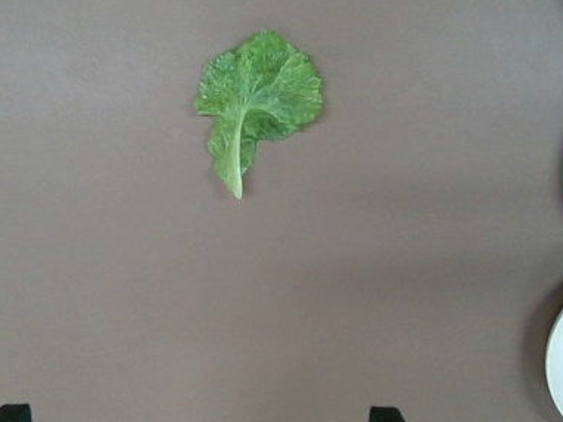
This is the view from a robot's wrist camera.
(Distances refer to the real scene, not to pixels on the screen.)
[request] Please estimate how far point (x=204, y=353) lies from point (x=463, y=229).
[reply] 32.4 cm
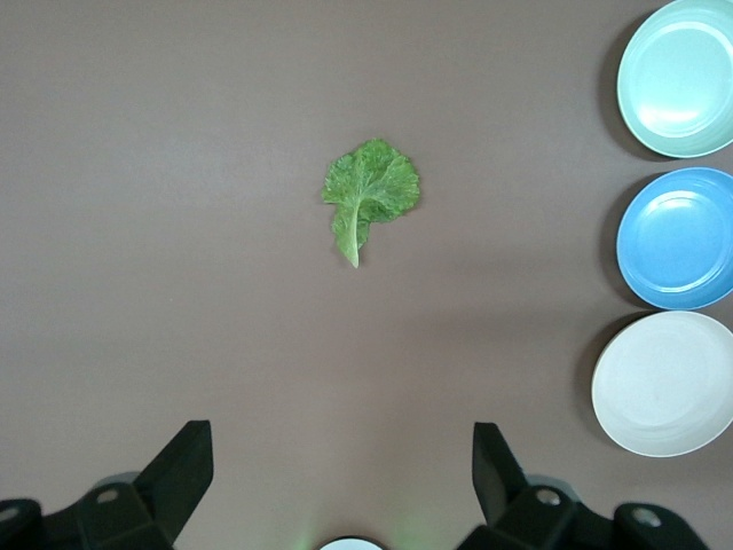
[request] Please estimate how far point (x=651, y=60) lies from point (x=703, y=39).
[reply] 6.8 cm
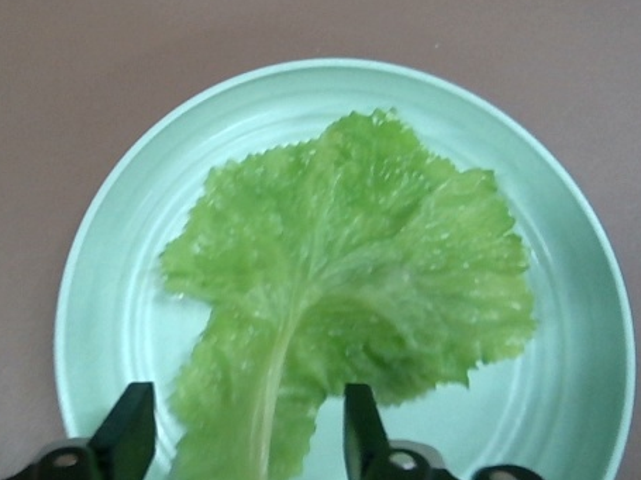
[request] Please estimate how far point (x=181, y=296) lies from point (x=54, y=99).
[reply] 10.3 cm
